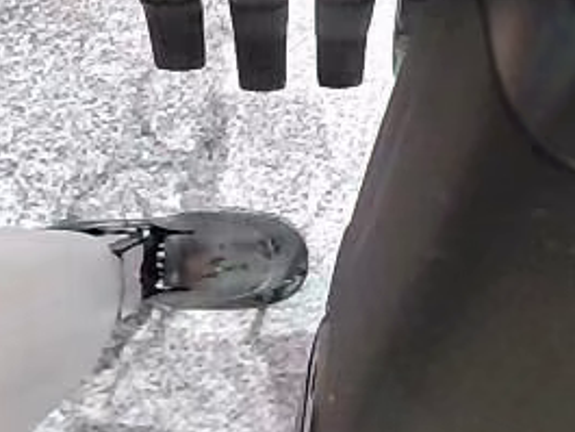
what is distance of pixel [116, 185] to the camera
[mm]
491 mm.
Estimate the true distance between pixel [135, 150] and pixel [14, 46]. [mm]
124 mm.
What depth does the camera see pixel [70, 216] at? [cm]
48.6 cm.
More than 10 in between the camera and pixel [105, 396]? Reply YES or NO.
YES.
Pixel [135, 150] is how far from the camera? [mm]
494 mm.
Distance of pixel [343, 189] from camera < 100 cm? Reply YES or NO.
YES.
